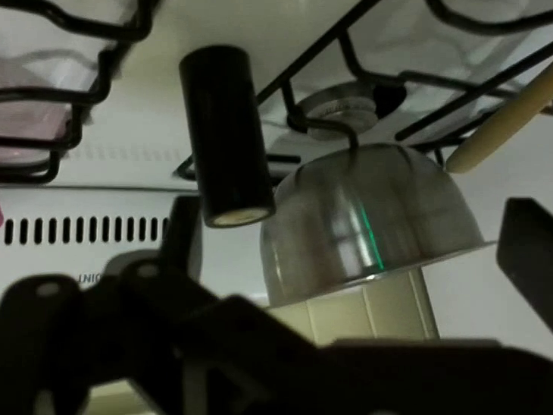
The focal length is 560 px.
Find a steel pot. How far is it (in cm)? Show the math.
Position in the image: (373, 218)
Edge pixels: (261, 243), (456, 186)
Size in pixels = sqrt((456 - 261)^2 + (243 - 186)^2) = 203 px
True size ≈ 14.1 cm
Depth = focal length * true size / size in pixels = 560 * 14.1 / 203 = 38.9 cm
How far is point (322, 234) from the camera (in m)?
0.36
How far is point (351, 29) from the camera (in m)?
0.30
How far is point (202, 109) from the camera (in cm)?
29.6
